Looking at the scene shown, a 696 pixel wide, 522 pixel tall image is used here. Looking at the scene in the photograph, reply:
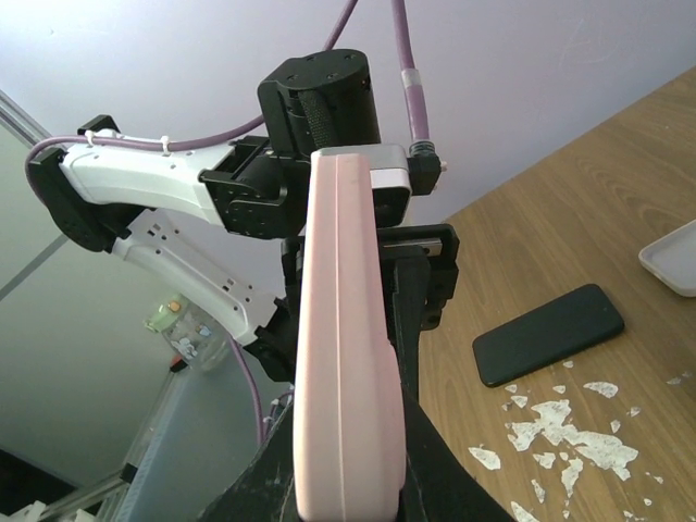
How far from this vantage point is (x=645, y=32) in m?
0.63

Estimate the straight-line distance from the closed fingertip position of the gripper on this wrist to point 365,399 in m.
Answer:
0.05

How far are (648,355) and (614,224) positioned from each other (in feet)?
0.60

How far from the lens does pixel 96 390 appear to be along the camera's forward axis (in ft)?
3.66

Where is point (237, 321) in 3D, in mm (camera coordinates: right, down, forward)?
(-134, 70, 510)

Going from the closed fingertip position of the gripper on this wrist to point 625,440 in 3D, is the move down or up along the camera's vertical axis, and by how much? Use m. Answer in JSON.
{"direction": "down", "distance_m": 0.106}

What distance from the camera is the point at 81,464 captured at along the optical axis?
1276 millimetres

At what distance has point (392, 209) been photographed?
19.8 cm

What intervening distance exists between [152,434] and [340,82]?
2.778ft

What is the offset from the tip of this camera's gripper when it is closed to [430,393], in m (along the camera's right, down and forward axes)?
(0.091, 0.116, 0.391)

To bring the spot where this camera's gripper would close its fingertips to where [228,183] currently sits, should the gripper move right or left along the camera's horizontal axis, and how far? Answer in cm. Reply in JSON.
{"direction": "left", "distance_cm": 9.1}

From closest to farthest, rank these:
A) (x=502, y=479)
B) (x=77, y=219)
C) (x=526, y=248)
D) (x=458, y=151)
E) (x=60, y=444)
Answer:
1. (x=502, y=479)
2. (x=77, y=219)
3. (x=526, y=248)
4. (x=458, y=151)
5. (x=60, y=444)

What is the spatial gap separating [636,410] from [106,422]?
1280 millimetres

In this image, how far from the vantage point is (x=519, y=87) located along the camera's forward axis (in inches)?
26.69

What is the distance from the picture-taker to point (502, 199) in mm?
674

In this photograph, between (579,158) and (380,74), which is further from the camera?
(380,74)

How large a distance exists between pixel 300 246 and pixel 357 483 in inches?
7.52

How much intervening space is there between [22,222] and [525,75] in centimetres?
99.6

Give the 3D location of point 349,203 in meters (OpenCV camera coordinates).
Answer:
(0.000, -0.010, 0.076)

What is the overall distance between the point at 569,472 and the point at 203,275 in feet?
1.35

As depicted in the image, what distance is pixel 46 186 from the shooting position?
1.346 feet

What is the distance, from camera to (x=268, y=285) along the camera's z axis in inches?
35.74

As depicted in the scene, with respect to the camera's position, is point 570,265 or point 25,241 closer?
point 570,265

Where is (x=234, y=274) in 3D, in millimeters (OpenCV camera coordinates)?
(-141, 15, 522)

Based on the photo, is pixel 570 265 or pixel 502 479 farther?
pixel 570 265

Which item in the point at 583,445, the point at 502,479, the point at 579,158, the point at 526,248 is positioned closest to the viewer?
the point at 583,445

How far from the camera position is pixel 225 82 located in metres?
0.68
